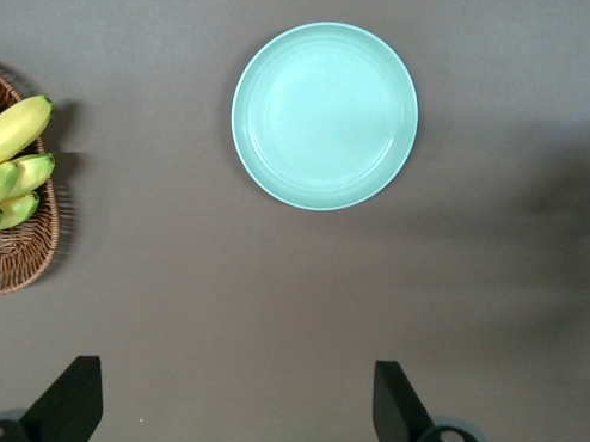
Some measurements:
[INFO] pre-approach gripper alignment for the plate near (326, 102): right by 7.4 cm, then up by 15.2 cm
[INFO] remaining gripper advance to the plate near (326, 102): 35.9 cm
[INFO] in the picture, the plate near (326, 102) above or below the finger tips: above
